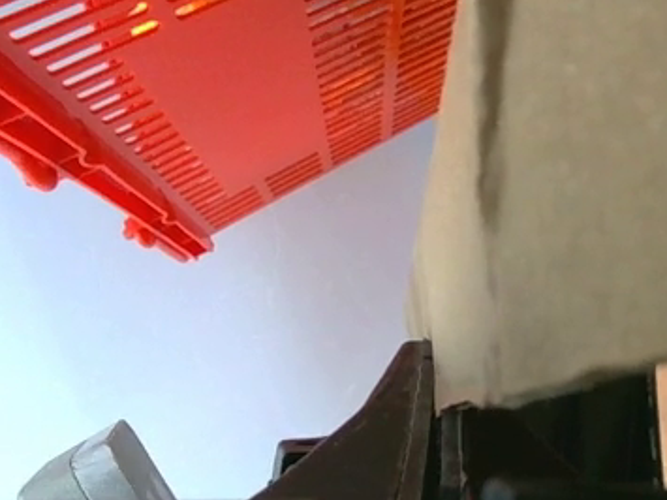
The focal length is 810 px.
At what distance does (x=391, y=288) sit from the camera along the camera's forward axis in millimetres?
776

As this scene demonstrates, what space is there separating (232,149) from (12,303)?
0.41m

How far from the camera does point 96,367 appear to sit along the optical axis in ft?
2.56

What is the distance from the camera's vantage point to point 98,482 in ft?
0.62

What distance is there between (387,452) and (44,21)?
0.783 ft

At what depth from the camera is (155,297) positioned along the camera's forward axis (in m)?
0.79

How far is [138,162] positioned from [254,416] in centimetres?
40.4

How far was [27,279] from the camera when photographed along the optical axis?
0.80 meters

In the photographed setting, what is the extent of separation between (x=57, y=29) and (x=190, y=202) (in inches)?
10.00

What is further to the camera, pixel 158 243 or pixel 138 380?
pixel 138 380

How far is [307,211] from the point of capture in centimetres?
79.1

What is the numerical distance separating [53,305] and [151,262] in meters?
0.10

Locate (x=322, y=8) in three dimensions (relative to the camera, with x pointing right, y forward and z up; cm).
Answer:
(-0.4, 35.9, 10.6)

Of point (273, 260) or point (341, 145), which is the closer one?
point (341, 145)

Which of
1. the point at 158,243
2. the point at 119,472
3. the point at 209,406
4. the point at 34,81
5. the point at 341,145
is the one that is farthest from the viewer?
the point at 209,406

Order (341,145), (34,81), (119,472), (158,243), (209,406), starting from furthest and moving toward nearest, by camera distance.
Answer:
1. (209,406)
2. (341,145)
3. (158,243)
4. (34,81)
5. (119,472)

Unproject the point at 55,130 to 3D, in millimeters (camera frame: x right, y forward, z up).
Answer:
(-104, 322, 45)

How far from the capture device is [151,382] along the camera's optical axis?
77.7 centimetres

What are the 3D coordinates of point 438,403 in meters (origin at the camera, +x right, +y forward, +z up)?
(0.015, 0.111, -0.021)

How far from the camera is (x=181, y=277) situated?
78.9cm

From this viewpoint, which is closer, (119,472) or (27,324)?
(119,472)

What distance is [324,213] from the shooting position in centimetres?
79.0

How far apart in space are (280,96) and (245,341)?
38.3 cm
